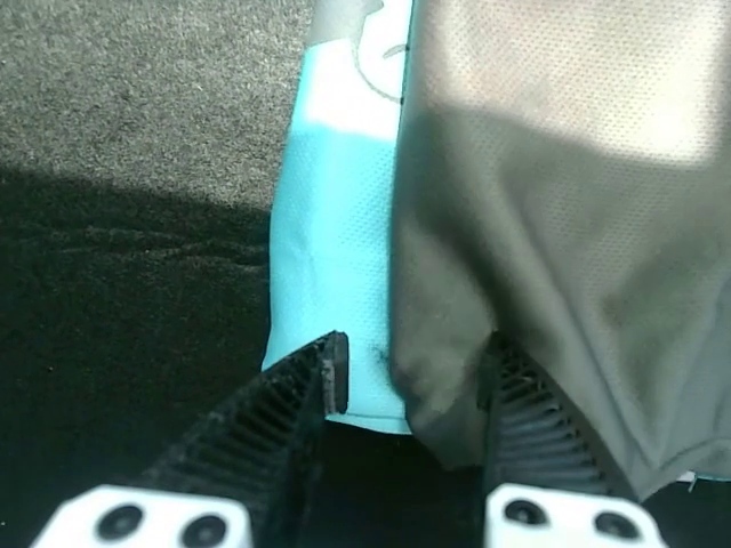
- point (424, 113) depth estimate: 134 mm
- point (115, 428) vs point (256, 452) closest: point (256, 452)
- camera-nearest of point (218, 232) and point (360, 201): point (360, 201)
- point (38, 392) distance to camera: 211 mm
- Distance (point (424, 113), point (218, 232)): 109 mm
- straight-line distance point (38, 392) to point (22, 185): 83 mm
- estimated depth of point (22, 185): 199 mm
